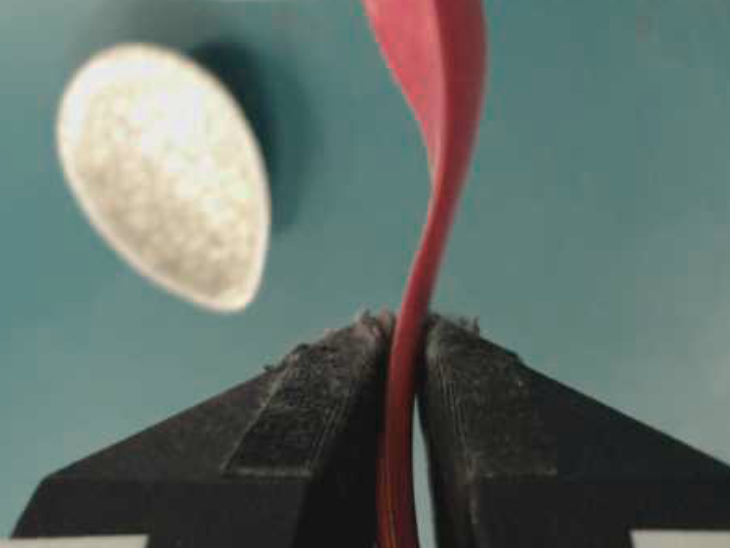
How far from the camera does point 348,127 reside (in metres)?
0.348

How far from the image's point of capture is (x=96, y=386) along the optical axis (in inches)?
15.69

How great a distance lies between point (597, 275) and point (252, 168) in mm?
117

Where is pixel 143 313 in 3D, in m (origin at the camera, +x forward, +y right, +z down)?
(0.385, -0.079, 0.014)

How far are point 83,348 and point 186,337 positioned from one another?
0.133ft

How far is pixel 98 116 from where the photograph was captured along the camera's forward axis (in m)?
0.335

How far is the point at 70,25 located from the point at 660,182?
0.200 metres

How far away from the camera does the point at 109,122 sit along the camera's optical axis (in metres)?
0.335

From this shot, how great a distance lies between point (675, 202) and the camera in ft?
1.090

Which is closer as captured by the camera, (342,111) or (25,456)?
(342,111)

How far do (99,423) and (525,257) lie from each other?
0.571 ft

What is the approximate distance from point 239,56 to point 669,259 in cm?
15.4

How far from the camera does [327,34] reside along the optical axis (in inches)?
13.38

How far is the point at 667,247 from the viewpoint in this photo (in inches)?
13.27

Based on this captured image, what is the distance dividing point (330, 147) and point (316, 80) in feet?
0.073

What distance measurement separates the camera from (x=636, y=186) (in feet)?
1.093

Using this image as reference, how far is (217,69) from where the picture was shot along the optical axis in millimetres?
351

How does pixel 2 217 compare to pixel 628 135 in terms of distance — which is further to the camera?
pixel 2 217

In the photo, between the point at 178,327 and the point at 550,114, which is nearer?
the point at 550,114

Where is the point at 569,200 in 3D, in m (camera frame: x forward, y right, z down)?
(0.339, 0.066, -0.024)

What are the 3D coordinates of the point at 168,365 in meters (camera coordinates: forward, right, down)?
(0.390, -0.072, 0.033)
